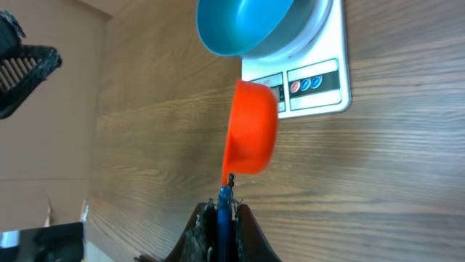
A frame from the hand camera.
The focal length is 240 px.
If the right half of the photo were blacked out, could you still see the white plastic scale at column 304, row 71?

no

Should the operator aim the camera further left or right to frame the white plastic scale at column 304, row 71 in the middle?

right

